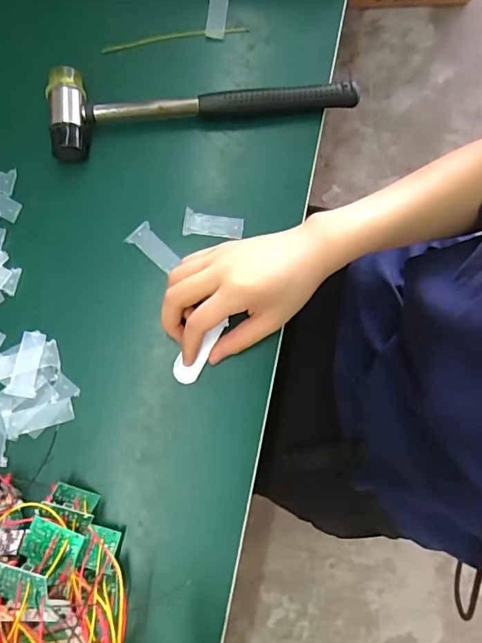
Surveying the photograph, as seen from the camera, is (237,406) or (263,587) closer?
(237,406)

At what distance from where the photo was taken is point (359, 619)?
3.380ft

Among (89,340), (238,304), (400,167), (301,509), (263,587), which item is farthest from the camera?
(400,167)

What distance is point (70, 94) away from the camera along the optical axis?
364mm

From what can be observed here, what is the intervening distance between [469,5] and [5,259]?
147.0cm

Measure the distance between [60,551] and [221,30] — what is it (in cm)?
42.8

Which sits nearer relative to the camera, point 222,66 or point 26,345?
point 26,345

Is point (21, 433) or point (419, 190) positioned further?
point (419, 190)

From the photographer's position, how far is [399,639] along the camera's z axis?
3.379 ft

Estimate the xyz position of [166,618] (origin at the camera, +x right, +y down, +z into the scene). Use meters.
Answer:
(-0.054, 0.207, 0.336)

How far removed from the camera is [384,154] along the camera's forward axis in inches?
48.78

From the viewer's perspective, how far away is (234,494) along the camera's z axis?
1.129ft

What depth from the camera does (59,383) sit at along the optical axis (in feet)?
1.15

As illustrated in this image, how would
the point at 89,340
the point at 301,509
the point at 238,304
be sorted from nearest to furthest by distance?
1. the point at 238,304
2. the point at 89,340
3. the point at 301,509

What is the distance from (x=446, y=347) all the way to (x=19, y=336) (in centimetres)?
30.6

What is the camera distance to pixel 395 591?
1040 mm

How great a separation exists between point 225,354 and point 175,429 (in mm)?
66

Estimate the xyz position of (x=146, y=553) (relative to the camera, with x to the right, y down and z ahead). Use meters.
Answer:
(-0.069, 0.167, 0.344)

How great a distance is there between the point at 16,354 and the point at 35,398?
0.04 meters

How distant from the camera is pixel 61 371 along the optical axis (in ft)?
1.16

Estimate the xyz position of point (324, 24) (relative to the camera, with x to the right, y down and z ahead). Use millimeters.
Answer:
(79, -288, 457)

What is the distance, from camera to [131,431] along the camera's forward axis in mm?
350

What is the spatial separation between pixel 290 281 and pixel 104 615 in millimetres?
245
